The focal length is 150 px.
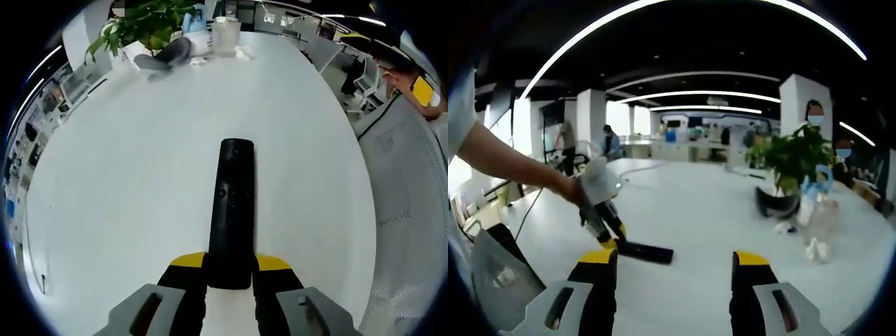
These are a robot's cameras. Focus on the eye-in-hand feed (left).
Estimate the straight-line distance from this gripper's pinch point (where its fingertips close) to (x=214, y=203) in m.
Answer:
0.03

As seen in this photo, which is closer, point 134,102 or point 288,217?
point 288,217

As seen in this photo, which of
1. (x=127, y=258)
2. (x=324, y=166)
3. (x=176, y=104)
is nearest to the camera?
(x=127, y=258)

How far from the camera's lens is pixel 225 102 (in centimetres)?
21.8

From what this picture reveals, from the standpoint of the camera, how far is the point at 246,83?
250mm

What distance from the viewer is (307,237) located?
0.13m

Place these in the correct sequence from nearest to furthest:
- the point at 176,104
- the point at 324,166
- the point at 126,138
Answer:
the point at 324,166, the point at 126,138, the point at 176,104

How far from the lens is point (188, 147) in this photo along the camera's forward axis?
175mm

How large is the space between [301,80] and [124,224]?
43.7cm

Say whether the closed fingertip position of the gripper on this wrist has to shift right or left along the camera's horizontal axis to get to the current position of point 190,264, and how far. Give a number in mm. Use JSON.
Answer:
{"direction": "left", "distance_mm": 24}

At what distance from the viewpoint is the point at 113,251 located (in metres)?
0.11

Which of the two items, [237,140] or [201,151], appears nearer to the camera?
[237,140]

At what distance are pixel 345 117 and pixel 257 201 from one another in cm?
27.0

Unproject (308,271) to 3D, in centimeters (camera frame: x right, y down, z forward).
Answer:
(7.5, 9.2, 11.0)

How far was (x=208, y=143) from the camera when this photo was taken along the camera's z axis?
0.18m

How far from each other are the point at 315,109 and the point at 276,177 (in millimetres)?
178

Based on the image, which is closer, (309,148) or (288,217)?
(288,217)

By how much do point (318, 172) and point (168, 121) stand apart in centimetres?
22.2

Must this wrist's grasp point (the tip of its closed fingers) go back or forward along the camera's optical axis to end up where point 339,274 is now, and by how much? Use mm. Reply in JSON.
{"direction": "back", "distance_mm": 21}

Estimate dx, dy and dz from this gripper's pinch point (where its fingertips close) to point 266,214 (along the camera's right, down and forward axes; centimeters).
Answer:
(3.6, -1.5, 1.4)

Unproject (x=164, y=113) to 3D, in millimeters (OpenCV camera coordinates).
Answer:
(-111, -108, 210)

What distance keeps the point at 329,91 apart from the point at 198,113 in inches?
12.85

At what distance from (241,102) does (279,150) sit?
0.10m

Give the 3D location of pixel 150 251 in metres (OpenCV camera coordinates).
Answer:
(-0.082, 0.075, 0.119)

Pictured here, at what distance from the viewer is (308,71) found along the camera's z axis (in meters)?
0.32

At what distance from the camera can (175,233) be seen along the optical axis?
0.13 metres

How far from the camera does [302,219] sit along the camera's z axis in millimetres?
135
